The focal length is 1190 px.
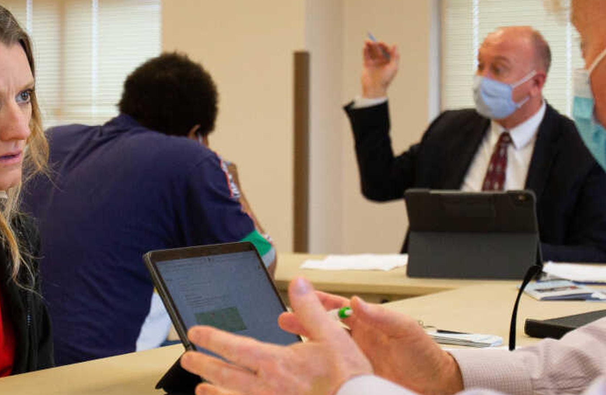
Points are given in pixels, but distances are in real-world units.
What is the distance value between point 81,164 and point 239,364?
1.57m

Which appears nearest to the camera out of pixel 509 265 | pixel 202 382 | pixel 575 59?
pixel 202 382

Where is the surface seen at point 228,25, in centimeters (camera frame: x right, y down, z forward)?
(-36, -82, 568)

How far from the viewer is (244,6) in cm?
564

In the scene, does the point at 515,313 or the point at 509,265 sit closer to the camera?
the point at 515,313

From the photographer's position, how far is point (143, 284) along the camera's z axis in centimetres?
253

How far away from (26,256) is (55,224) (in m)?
0.63

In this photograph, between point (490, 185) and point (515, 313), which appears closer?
point (515, 313)

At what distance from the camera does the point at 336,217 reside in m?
5.91

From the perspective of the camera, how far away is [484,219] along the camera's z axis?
3.12 metres

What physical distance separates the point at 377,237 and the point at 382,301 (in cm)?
274

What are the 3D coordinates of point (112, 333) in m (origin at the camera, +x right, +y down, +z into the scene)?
(-0.40, 0.29, 2.49)

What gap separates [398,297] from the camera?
122 inches

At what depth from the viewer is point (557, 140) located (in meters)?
3.79

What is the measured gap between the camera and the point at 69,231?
2.53 metres

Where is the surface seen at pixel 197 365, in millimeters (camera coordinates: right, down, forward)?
(-103, 163, 1149)

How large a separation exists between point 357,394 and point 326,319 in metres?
0.11

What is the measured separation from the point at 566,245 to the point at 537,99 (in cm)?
50

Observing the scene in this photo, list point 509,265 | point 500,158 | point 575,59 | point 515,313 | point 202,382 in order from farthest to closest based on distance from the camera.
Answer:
point 575,59, point 500,158, point 509,265, point 515,313, point 202,382

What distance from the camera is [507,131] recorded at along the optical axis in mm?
3894

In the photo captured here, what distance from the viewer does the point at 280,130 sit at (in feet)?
18.4

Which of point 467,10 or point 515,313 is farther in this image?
point 467,10

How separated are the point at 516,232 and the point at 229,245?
1616mm
